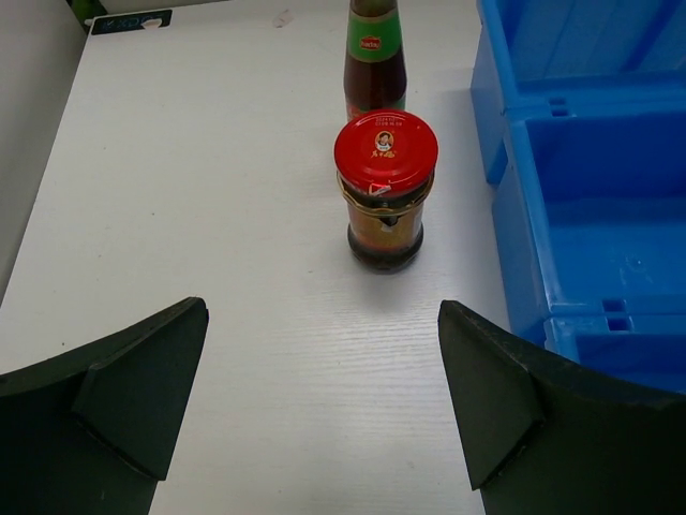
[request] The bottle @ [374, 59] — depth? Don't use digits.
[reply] thirty-one centimetres
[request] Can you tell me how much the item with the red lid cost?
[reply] I can't tell its price from what I can see.
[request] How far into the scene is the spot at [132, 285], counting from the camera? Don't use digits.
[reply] forty centimetres
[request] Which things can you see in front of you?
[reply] I can see a jar with a red lid, a dark bottle with a green label, and blue plastic bins on a white surface.
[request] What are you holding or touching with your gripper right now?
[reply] Nothing, the gripper is empty.
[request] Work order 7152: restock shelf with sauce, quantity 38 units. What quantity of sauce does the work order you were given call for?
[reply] The work order calls for 38 units of sauce.
